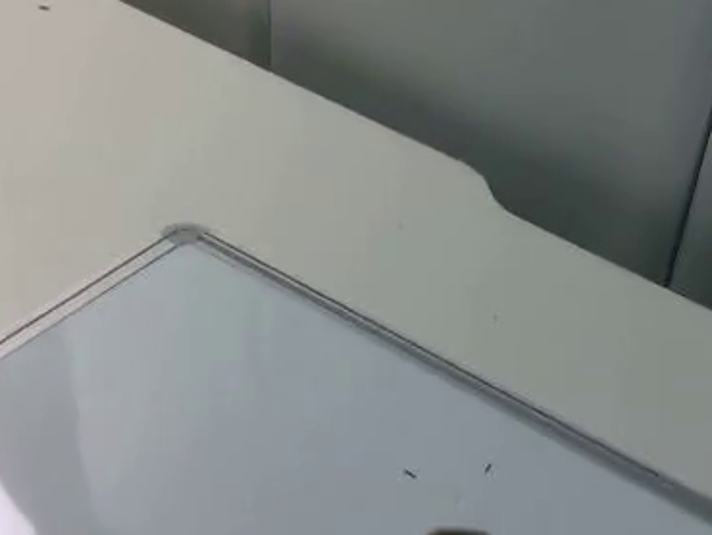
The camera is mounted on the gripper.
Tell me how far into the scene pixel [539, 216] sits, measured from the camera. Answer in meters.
0.886
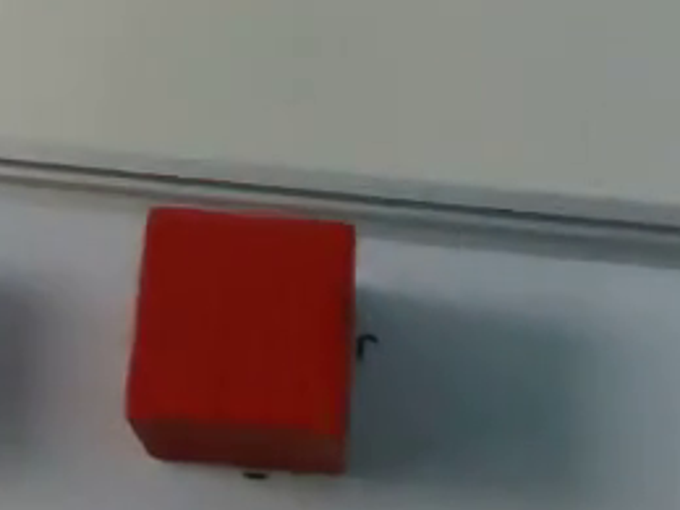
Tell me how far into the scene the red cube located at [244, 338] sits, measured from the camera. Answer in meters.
0.347
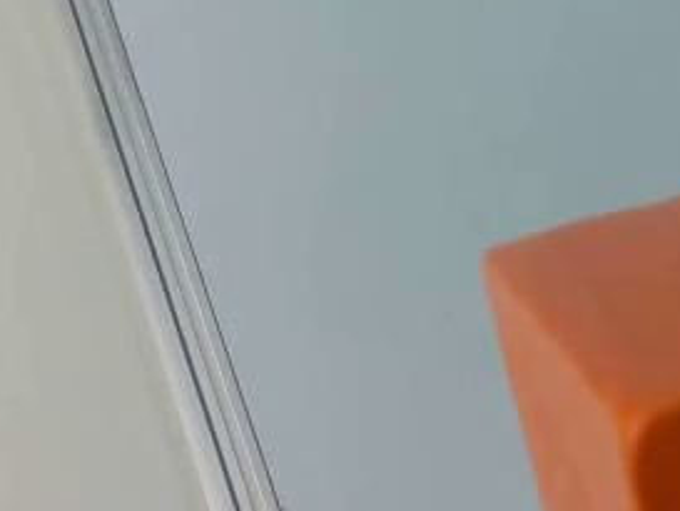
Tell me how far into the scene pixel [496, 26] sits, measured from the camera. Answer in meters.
0.440
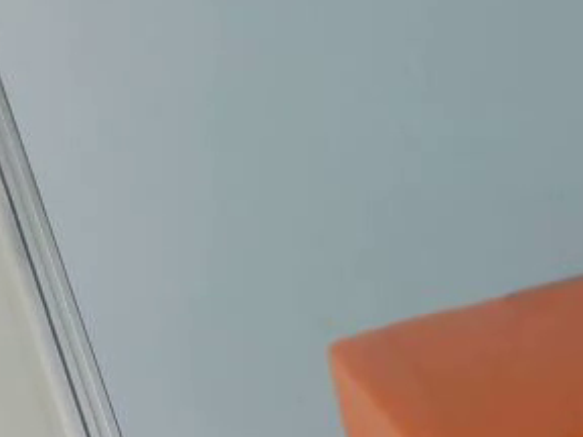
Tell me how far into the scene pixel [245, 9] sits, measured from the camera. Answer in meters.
0.476
